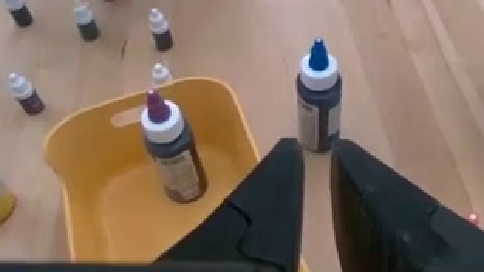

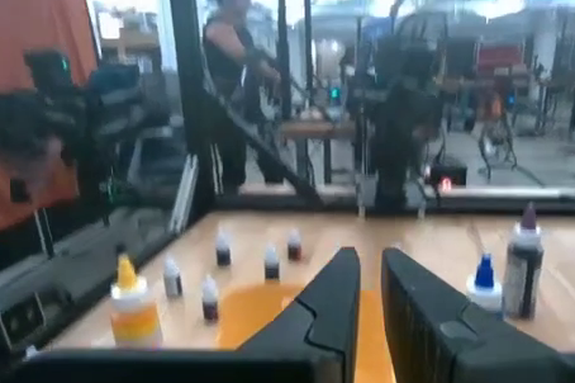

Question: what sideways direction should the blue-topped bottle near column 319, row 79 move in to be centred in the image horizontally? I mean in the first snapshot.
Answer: left

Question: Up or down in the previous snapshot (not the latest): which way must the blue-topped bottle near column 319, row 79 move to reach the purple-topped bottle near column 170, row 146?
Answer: down

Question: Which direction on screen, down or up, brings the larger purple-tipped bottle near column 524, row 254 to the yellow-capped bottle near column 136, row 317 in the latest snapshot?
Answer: down

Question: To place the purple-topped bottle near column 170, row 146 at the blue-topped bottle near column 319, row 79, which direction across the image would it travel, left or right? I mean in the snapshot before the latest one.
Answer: right

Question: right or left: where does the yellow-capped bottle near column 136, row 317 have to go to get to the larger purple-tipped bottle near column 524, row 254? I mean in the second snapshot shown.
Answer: right

